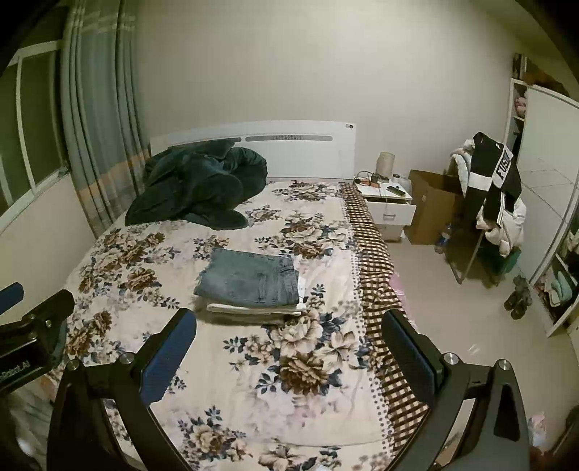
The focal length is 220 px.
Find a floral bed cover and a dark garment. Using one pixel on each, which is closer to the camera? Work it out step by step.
Floral bed cover: pixel (310, 391), depth ≈ 52.9 cm
Dark garment: pixel (236, 278), depth ≈ 69.8 cm
Comparison: 52.9 < 69.8
Answer: floral bed cover
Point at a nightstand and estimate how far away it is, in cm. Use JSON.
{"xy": [391, 210], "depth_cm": 156.6}
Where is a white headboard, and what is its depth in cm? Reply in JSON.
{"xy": [300, 149], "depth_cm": 165.7}
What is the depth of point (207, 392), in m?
0.515
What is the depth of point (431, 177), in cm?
179.5
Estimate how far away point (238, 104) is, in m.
1.480
